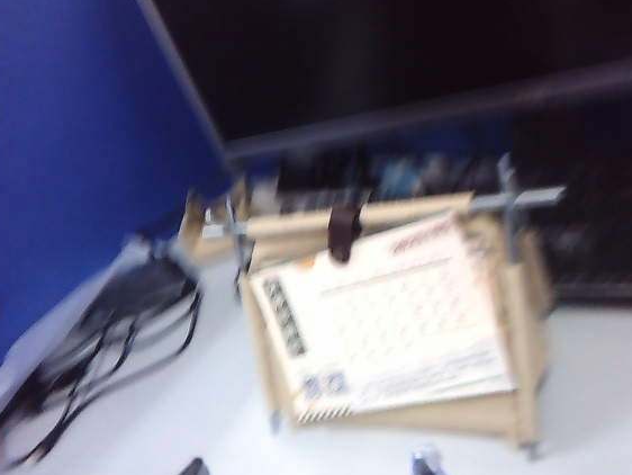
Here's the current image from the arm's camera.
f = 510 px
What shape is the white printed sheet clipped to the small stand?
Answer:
Rectangular
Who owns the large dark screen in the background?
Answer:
I can't tell from the photo who owns the screen.
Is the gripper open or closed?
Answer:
It looks open, as the two tips just visible at the bottom edge are well apart.
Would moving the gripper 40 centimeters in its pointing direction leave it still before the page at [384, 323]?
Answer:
No.
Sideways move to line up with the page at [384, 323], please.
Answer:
2.2 centimeters to the right.
